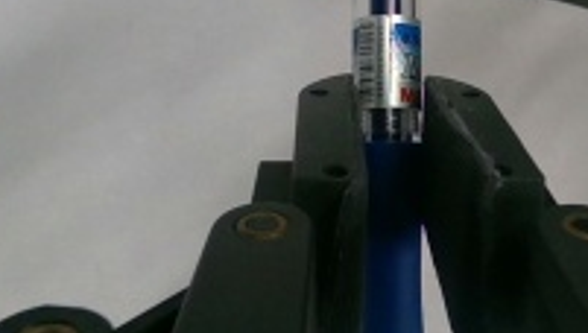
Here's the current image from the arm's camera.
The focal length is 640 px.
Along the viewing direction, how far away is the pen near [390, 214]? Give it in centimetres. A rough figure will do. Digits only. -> 10
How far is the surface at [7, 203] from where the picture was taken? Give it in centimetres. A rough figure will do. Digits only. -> 15
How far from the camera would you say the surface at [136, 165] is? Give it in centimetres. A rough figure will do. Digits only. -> 17
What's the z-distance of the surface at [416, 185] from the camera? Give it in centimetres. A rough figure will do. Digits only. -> 10
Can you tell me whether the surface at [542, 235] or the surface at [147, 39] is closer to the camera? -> surface at [542, 235]
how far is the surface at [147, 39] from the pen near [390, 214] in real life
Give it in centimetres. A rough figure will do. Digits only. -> 10
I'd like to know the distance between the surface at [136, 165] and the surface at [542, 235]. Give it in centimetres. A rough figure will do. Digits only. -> 12
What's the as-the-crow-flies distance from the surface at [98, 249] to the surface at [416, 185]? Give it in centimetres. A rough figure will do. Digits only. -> 10
